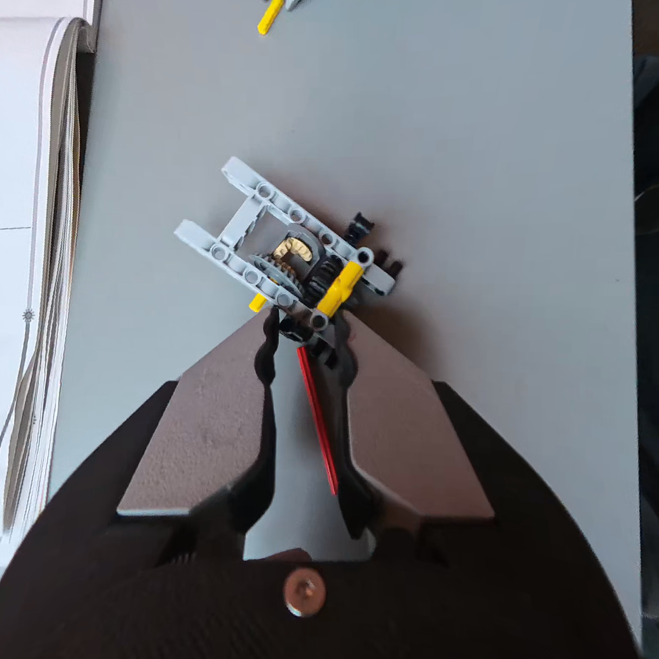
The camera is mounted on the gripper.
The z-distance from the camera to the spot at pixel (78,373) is 6.1 in.
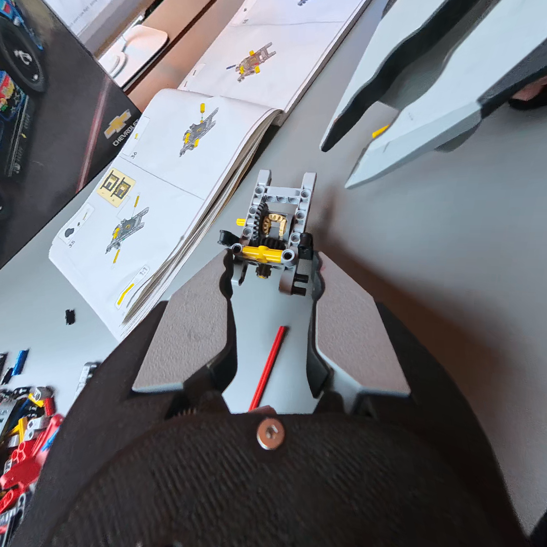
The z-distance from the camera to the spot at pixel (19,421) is 7.8 in.
